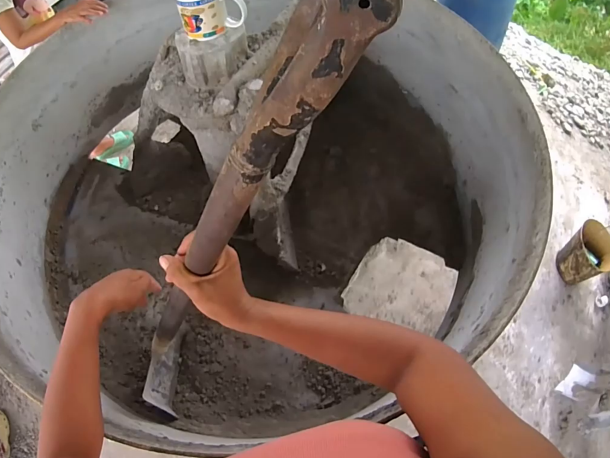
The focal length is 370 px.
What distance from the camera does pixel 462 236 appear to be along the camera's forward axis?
1.039 metres

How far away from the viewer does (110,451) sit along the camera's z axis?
1.148m

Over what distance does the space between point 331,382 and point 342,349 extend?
494 millimetres

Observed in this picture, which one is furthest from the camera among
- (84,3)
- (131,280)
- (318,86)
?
(84,3)

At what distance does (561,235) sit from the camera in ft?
5.567

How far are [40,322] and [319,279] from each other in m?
0.739

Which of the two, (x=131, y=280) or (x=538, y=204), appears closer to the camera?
(x=131, y=280)

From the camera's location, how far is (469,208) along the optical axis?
3.303ft

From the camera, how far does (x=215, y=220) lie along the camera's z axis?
12.29 inches

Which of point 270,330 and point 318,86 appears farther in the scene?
point 270,330

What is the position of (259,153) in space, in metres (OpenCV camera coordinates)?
(-0.030, -0.051, 0.246)

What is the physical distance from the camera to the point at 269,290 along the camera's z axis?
0.964 meters

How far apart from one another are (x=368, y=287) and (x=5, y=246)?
4.363 feet

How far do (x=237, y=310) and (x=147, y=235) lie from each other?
2.318ft

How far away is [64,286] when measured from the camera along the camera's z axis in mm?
939

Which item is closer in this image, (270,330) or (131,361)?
(270,330)

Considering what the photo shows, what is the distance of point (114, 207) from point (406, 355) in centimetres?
101.4

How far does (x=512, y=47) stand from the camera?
253.9 cm

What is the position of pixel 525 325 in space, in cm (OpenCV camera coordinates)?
(104.1, 42.5, 145.6)

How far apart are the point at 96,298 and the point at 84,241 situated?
72.5 cm

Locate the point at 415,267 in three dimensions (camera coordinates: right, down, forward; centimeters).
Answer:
(48.5, 16.2, 156.6)

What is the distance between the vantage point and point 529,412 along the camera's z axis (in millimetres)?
1261

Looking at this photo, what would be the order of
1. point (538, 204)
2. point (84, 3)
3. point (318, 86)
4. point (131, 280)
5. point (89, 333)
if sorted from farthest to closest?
point (84, 3)
point (538, 204)
point (131, 280)
point (89, 333)
point (318, 86)
